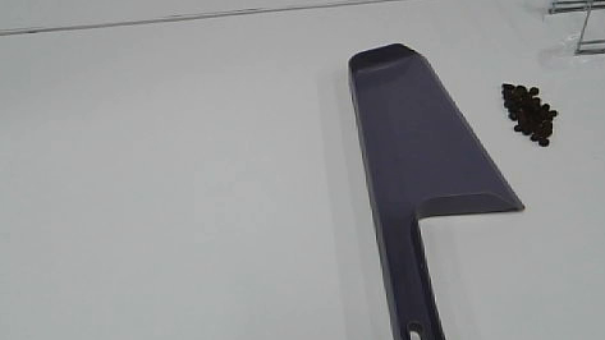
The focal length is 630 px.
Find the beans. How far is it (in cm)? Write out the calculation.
Position in the image: (532, 111)
Opposite edges: (507, 112), (553, 119)
Size in pixels = sqrt((553 - 507)^2 + (119 - 112)^2) = 47 px
Physical size ≈ 3.8 cm
Distance from the camera = focal length * physical size / size in pixels = 630 * 3.8 / 47 = 50.9 cm
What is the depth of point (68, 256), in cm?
46.9
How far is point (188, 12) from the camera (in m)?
0.660
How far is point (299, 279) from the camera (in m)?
0.453
